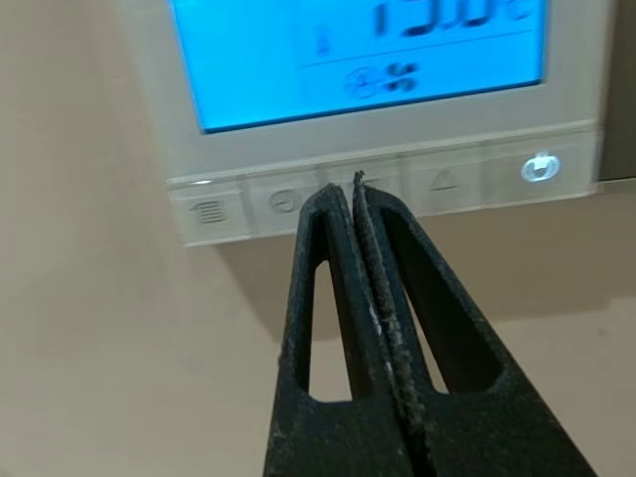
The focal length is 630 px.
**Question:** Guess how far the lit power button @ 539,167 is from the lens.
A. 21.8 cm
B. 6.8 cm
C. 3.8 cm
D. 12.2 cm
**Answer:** D

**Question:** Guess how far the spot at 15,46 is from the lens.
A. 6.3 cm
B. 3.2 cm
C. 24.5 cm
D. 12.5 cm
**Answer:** D

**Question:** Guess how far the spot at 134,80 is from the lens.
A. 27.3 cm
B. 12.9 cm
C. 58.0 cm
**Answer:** B

